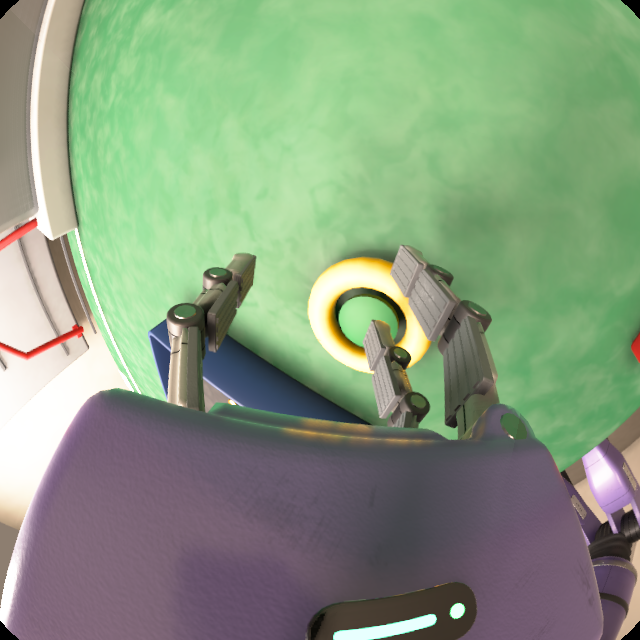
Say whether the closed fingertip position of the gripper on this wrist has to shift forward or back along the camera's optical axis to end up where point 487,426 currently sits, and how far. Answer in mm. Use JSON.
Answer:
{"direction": "back", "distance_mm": 106}

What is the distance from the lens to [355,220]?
7.66 inches

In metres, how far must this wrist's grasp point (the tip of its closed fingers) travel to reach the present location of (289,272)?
0.11

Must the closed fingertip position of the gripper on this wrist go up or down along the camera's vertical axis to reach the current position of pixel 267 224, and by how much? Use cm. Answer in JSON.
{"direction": "up", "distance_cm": 7.5}

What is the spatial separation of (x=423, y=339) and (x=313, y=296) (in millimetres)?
97

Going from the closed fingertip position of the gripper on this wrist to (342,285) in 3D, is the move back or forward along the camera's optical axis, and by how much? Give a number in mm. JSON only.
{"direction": "forward", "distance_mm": 58}

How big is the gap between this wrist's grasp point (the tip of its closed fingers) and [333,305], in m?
0.08

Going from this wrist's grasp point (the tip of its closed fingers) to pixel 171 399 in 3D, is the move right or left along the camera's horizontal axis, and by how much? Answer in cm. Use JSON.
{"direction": "left", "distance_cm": 4.2}

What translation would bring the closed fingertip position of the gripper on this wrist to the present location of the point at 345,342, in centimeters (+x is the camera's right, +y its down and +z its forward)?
(2.4, 3.4, 9.8)

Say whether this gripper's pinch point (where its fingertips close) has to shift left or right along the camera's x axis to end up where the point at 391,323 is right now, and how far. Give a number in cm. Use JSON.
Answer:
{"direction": "right", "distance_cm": 5.8}

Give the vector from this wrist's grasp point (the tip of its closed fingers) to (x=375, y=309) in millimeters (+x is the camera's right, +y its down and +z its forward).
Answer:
(45, 5, 60)

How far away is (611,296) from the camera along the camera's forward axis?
0.12m

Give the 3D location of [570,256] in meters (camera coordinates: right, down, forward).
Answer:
(0.183, -0.046, 0.128)

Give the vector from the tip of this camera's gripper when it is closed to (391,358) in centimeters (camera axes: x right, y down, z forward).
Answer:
(4.1, 3.5, -0.2)

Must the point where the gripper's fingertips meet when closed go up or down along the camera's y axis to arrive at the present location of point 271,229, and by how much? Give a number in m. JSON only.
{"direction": "up", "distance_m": 0.070}

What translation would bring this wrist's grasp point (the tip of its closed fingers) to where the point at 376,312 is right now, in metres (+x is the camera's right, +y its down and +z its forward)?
(0.046, 0.007, 0.061)

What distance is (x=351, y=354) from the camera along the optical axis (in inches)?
9.52

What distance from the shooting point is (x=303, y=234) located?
0.22m

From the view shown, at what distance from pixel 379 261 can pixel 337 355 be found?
0.323ft

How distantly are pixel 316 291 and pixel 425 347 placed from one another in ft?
0.33
